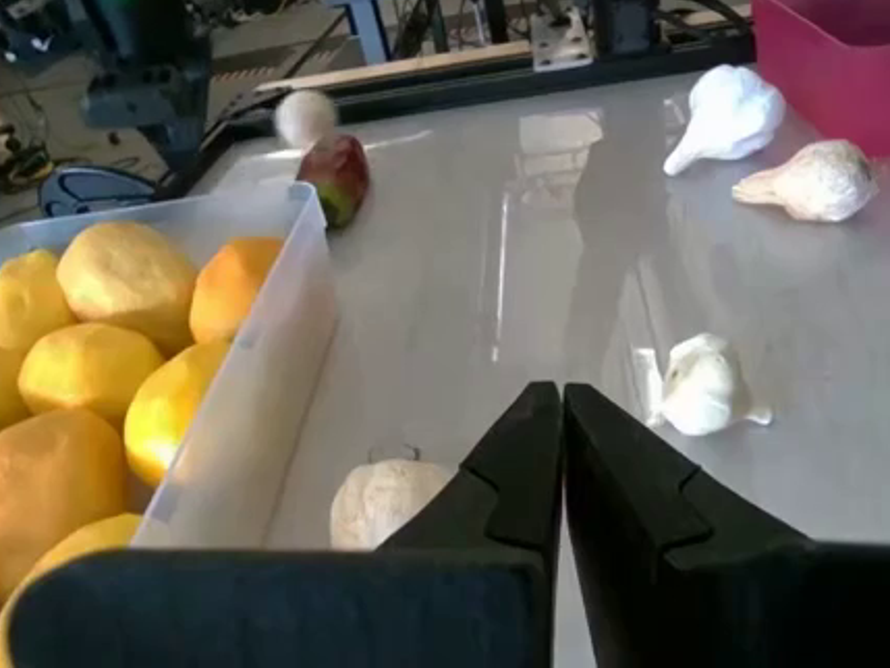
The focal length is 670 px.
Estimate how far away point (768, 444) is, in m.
0.237
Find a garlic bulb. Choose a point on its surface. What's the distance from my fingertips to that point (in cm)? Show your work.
Where the fingertips would meet: pixel (567, 418), depth ≈ 11.0 cm
Garlic bulb: pixel (386, 503), depth ≈ 19.8 cm
Ahead = object depth - fingertip depth = 19.8 - 11.0 = 8.8 cm
Right of the fingertips ≈ -4.5 cm
Down from the fingertips ≈ 4.0 cm
Distance = √(ahead² + right² + down²) = √(8.8² + (-4.5)² + 4.0²) = 10.7 cm
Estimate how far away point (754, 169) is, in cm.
39.8
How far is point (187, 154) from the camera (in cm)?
45.3
